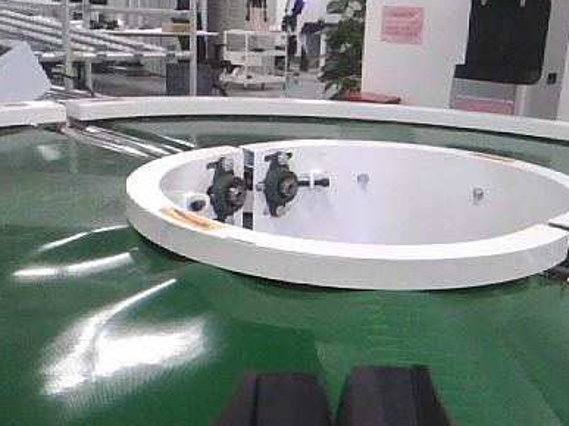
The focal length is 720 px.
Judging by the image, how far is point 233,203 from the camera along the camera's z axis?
106.3 centimetres

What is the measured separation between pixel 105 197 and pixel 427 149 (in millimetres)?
528

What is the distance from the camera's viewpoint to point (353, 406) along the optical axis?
0.334ft

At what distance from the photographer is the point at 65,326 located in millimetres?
573

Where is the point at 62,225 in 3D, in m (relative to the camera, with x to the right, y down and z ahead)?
(-0.243, 0.014, 0.823)

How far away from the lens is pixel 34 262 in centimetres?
70.8

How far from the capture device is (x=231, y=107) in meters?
1.656

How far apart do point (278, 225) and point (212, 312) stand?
562 mm

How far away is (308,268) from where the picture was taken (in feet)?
2.167

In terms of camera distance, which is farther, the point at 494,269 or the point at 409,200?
the point at 409,200

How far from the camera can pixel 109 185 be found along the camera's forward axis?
1004 mm

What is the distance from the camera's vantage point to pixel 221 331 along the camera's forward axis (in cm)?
57.5

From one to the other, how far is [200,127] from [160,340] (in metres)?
0.982

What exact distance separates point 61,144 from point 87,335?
29.99 inches

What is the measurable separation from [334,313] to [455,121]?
3.739 ft

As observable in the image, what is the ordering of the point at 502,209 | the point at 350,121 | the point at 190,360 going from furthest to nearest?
the point at 350,121 > the point at 502,209 > the point at 190,360

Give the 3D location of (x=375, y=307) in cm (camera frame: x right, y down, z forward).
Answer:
(8.1, 8.3, 63.0)

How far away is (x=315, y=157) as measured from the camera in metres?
1.177

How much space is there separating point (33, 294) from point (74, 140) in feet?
2.311

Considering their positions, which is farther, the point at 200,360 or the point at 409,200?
the point at 409,200

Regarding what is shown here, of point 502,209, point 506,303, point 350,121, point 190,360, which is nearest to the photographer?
point 190,360

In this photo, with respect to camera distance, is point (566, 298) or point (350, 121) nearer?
point (566, 298)

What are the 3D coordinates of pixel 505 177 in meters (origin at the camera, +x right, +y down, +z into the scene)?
(0.339, -0.056, 1.095)
